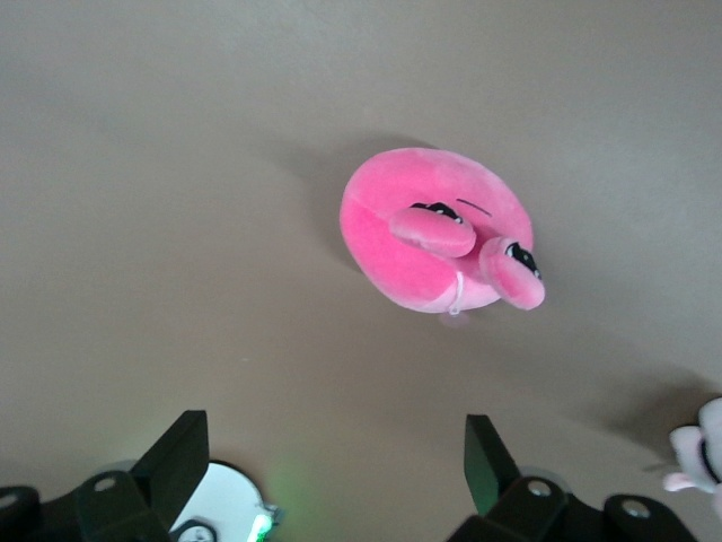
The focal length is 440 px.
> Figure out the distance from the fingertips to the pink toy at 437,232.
6.9 in
